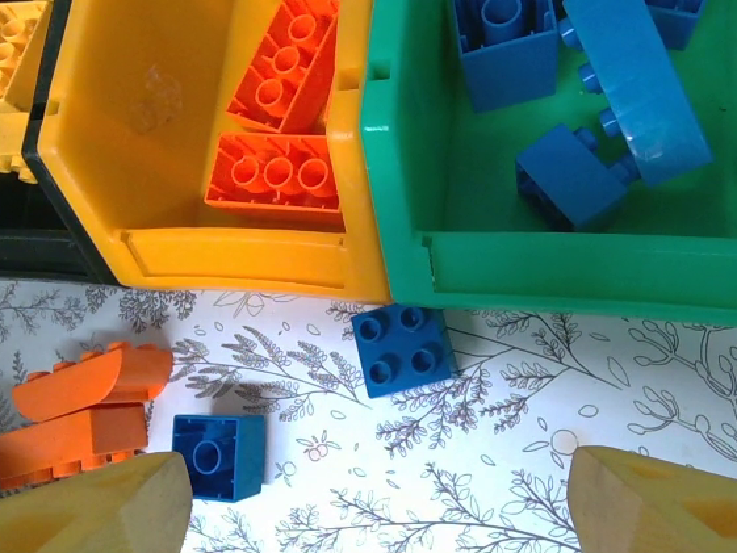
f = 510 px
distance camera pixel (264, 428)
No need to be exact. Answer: roughly 218 millimeters
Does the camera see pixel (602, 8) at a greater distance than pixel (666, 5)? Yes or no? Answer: no
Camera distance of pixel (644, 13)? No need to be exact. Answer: roughly 147 millimeters
